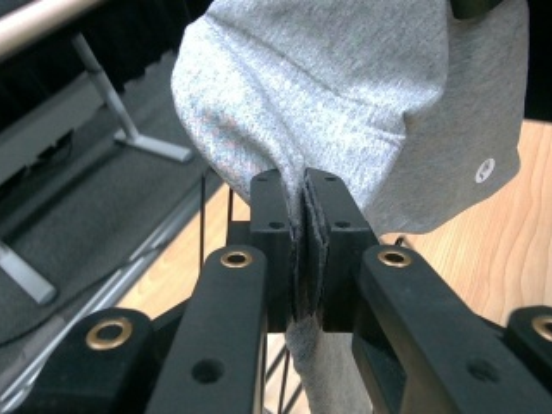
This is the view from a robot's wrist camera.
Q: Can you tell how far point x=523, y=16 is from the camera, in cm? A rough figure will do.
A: 17cm.
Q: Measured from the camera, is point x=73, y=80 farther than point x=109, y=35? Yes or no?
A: No.
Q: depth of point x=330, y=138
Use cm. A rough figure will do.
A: 13cm.
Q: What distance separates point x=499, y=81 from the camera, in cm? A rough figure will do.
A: 17cm.
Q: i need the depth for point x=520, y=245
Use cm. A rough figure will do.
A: 38cm.
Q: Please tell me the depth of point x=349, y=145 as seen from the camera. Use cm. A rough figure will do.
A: 13cm.
